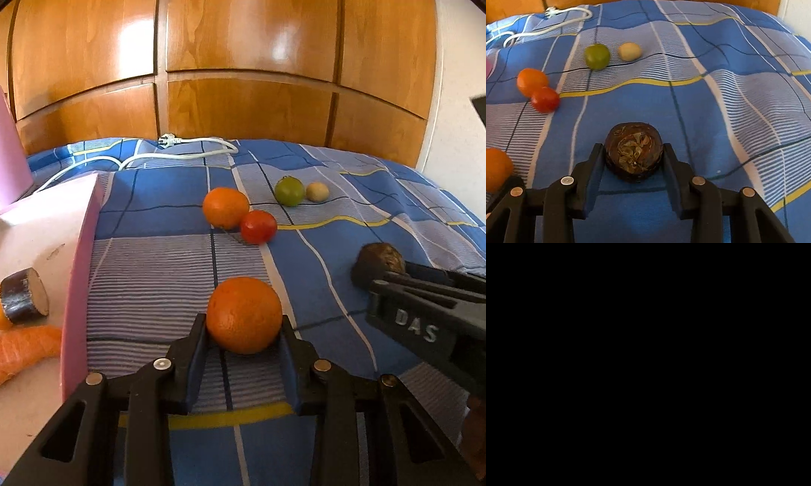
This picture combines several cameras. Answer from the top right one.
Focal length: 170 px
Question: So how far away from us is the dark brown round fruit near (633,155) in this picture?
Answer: 10.4 centimetres.

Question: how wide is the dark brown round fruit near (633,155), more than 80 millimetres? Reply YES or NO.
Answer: NO.

